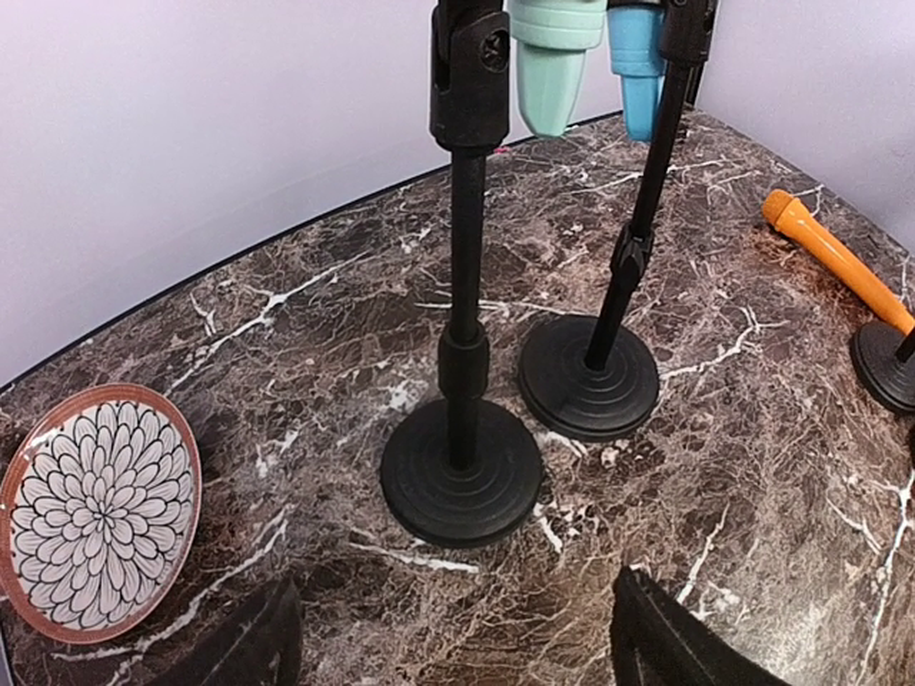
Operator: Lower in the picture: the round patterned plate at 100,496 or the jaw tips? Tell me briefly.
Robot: In the picture, the jaw tips appear lower than the round patterned plate at 100,496.
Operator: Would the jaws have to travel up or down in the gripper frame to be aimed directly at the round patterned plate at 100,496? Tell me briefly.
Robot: Go down.
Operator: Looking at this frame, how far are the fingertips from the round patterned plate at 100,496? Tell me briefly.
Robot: 13.7 in.
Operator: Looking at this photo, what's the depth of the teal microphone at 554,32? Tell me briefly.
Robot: Depth: 4.9 in.
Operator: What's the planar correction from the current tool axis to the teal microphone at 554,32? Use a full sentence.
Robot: Move the gripper 1.2 in to the right and 4.8 in up.
